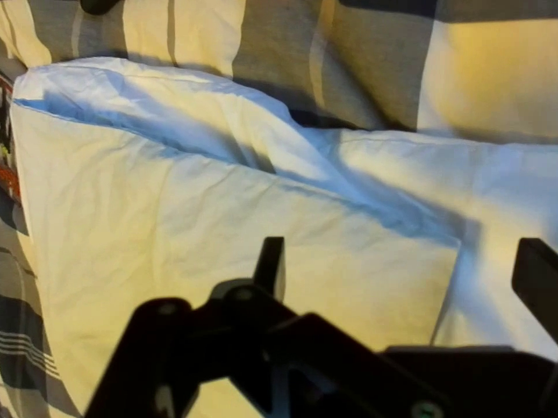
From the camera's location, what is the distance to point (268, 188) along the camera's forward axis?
23.9 centimetres

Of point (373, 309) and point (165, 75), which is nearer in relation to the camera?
point (373, 309)

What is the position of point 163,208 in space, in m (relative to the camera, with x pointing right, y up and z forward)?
(-0.074, 0.000, 0.286)

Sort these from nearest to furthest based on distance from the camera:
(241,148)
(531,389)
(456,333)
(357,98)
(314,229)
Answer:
(531,389)
(456,333)
(314,229)
(357,98)
(241,148)

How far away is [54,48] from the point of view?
480 millimetres

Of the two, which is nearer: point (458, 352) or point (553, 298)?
point (458, 352)

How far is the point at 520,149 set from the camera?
0.614 feet

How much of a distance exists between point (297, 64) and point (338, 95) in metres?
0.037

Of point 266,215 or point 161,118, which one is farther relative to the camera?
point 161,118

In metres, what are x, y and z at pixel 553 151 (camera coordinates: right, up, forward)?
(0.122, 0.026, 0.180)

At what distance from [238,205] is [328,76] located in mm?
94

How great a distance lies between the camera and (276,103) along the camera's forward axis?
271 mm

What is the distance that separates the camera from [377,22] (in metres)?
0.230

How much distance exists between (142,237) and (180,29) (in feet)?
0.543

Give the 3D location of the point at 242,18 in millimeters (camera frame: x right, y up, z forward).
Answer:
(-25, 131, 298)

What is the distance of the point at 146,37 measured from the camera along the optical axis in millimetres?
380

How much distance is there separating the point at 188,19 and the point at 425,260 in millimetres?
265

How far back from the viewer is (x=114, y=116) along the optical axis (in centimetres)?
36.6

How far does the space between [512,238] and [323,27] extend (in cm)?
16.2

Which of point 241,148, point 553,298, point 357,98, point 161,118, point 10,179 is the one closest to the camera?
point 553,298

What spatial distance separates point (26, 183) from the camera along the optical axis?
435 mm

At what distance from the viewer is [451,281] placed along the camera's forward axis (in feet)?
0.595

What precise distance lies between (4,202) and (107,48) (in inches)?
14.37
